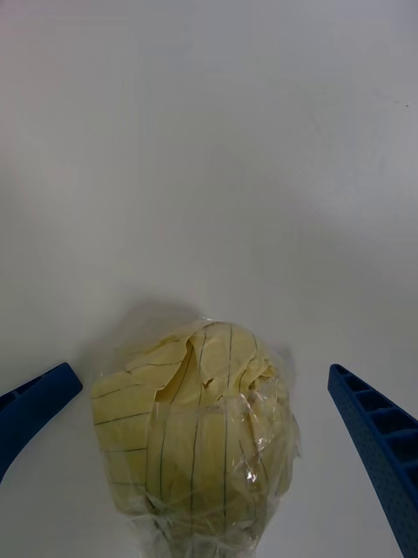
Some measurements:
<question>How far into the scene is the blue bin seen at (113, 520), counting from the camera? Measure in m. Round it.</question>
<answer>I don't see any blue bin in this image.</answer>
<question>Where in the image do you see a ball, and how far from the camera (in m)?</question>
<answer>(199, 428), 0.08 m</answer>
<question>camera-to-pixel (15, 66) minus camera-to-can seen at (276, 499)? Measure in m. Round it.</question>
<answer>No can in view, so I can't say.</answer>
